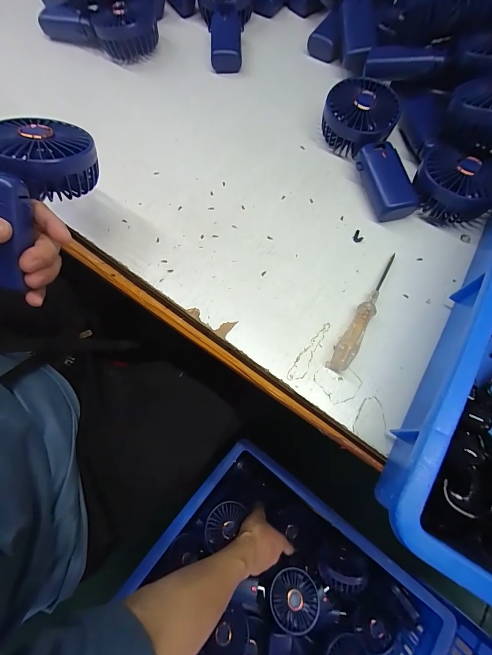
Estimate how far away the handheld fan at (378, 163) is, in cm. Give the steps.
Edges: (352, 77), (381, 222)
Physical size across the view ~ 17.3 cm
Apparent size = sqrt((381 - 352)**2 + (222 - 77)**2) = 148 px
Focal length ~ 290 px
Distance = focal length * physical size / apparent size = 290 * 17.3 / 148 = 33.9 cm
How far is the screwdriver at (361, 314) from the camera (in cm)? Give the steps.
Edges: (395, 254), (331, 371)
Physical size across the view ~ 13.2 cm
Apparent size = sqrt((395 - 331)**2 + (371 - 254)**2) = 133 px
Distance = focal length * physical size / apparent size = 290 * 13.2 / 133 = 28.8 cm
